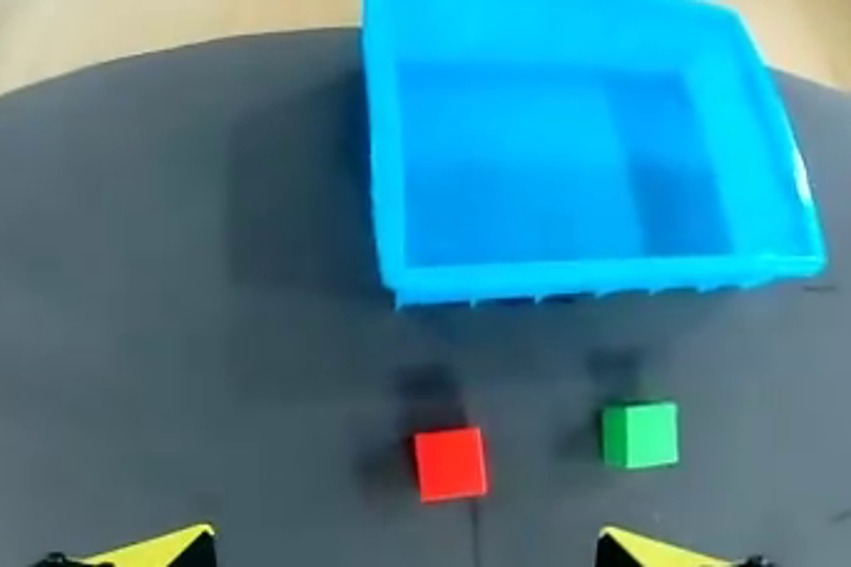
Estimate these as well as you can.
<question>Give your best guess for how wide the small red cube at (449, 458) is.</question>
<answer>I'd say 1.1 inches.</answer>
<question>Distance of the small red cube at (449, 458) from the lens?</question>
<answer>It's about 8.9 inches away.</answer>
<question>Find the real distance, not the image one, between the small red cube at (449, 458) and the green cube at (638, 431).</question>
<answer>~3.6 inches</answer>
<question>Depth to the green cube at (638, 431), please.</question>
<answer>It's about 9.0 inches away.</answer>
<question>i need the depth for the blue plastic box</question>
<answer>Looks like 10.9 inches.</answer>
